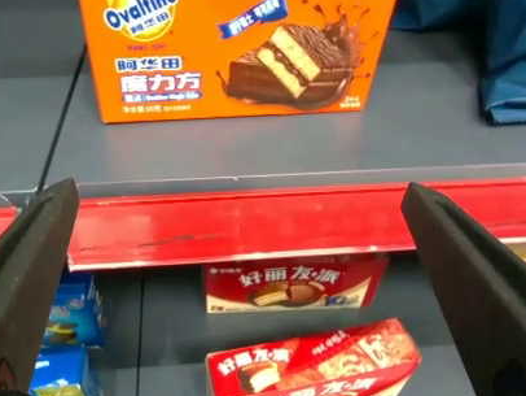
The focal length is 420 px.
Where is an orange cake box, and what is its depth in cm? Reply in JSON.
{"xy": [224, 44], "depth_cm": 23.7}
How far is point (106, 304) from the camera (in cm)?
60.6
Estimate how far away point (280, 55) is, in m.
0.247
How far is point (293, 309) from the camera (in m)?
0.599
